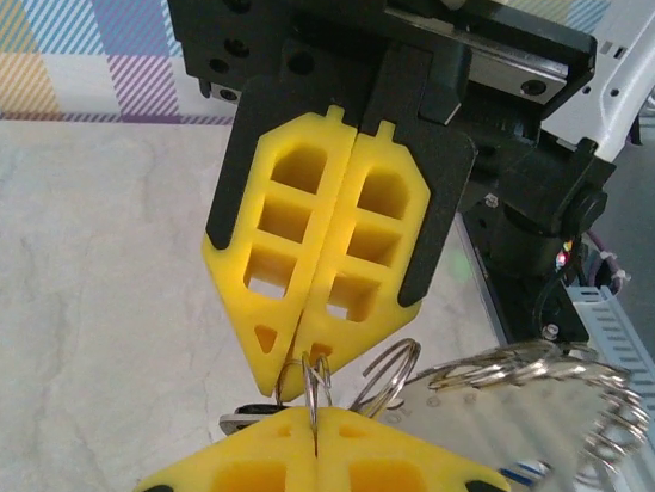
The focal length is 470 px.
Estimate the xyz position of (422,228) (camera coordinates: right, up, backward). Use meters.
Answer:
(0.021, 0.004, -0.103)

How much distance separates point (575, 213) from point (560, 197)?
20mm

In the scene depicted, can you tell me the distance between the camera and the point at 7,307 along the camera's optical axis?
0.405 metres

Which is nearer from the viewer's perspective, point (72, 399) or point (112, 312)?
point (72, 399)

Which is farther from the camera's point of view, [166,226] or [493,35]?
[166,226]

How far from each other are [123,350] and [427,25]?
0.360 meters

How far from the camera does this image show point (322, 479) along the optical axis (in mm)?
64

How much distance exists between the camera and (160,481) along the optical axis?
6.3 centimetres

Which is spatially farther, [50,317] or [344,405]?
[50,317]

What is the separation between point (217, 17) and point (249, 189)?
0.143 feet

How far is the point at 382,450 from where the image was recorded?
0.072 m

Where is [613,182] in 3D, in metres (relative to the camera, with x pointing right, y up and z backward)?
(0.357, 0.079, -0.593)

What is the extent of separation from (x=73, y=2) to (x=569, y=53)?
0.664 metres

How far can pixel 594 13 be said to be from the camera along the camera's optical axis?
61.2cm

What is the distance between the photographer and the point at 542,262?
1.404 feet

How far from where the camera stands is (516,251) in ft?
1.398

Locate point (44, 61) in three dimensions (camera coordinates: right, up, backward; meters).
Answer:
(-0.391, 0.255, -0.635)

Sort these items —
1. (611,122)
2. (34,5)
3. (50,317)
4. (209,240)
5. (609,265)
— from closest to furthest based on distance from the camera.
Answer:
(209,240) < (611,122) < (50,317) < (609,265) < (34,5)

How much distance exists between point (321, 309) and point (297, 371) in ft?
0.050

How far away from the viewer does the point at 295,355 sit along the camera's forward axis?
0.340 feet

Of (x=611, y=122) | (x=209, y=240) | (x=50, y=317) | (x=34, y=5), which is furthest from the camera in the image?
(x=34, y=5)

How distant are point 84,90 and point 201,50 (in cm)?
65.3

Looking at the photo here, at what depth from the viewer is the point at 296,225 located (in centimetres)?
10.5
